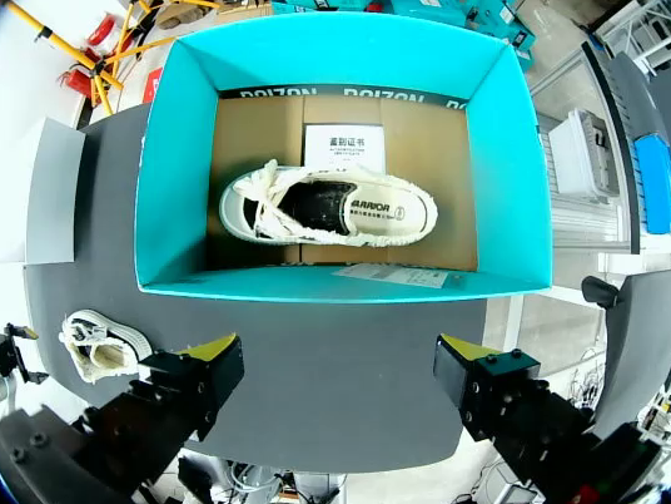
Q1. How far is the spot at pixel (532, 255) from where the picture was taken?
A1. approx. 22.5 cm

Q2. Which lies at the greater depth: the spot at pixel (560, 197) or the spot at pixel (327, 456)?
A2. the spot at pixel (560, 197)

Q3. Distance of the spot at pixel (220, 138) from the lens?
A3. approx. 34.3 cm

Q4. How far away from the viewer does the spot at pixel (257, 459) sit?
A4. approx. 36.2 cm

